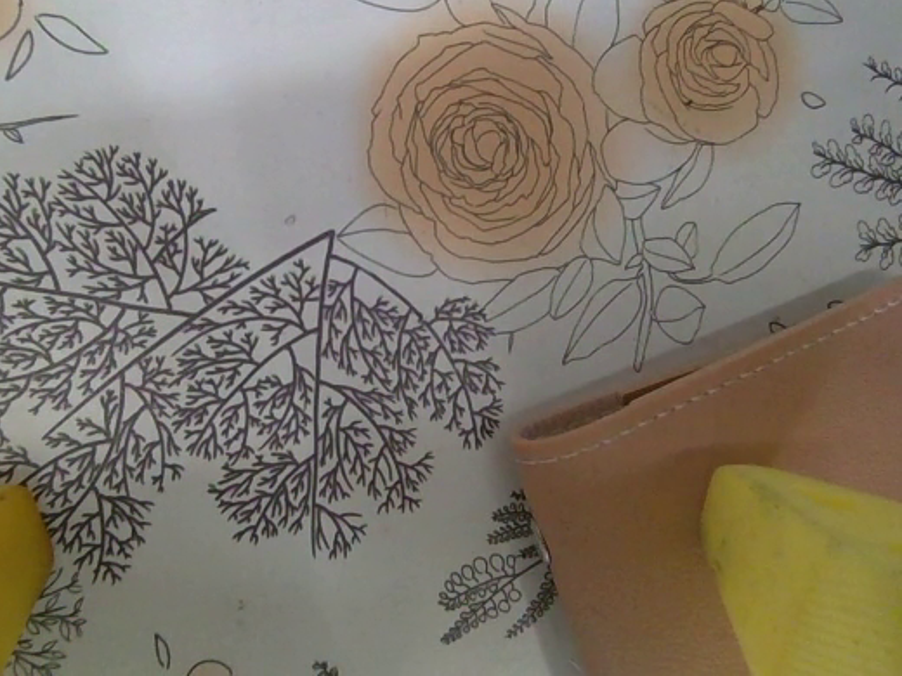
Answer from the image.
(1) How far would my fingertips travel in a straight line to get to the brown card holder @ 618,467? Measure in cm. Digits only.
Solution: 3.6
